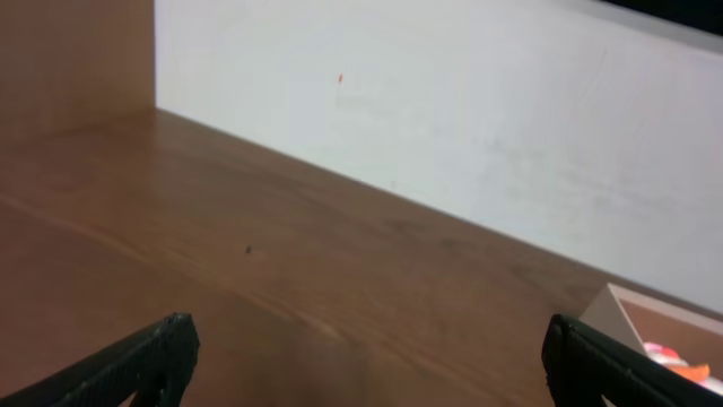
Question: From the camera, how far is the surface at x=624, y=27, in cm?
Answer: 47.9 cm

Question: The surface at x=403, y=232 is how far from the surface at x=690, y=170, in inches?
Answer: 17.1 in

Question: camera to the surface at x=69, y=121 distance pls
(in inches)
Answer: 22.1 in

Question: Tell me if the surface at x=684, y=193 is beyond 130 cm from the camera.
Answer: no

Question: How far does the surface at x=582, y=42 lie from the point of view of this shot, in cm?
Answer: 49.8 cm

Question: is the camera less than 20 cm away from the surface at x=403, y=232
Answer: no

